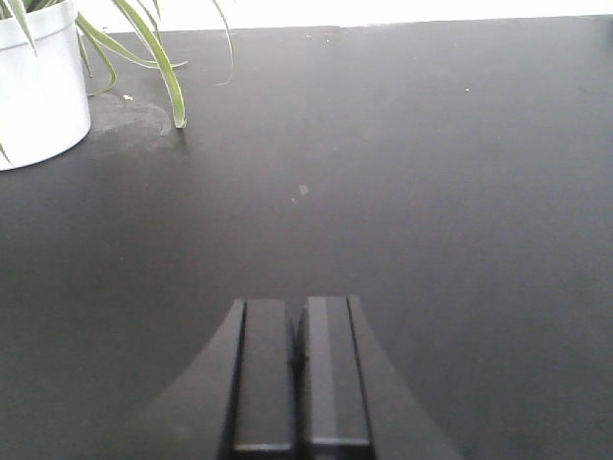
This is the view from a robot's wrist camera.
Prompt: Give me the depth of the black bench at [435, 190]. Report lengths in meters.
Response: 0.394 meters

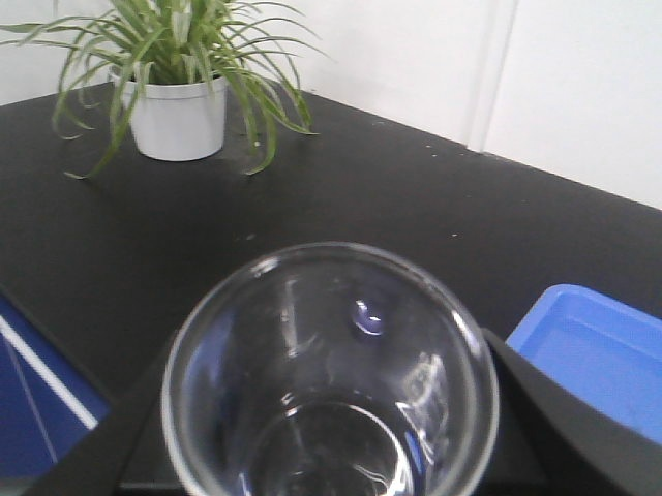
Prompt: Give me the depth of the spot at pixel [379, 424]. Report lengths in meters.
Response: 0.120 meters

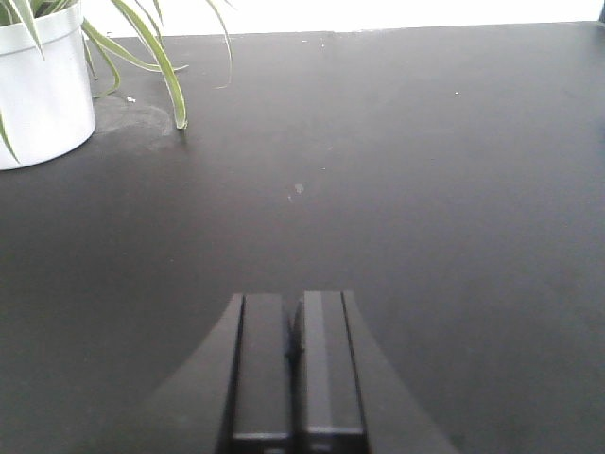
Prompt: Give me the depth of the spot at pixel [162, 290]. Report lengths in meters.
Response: 0.307 meters

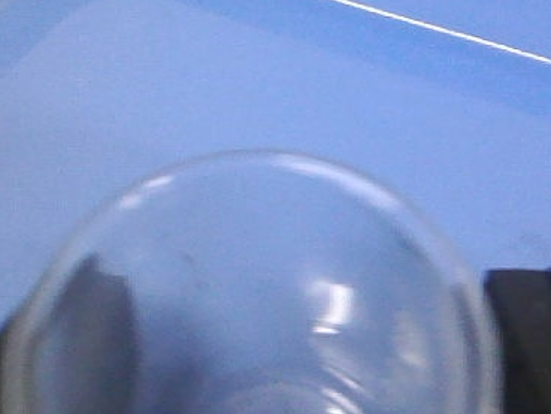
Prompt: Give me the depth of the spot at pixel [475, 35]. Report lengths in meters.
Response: 0.197 meters

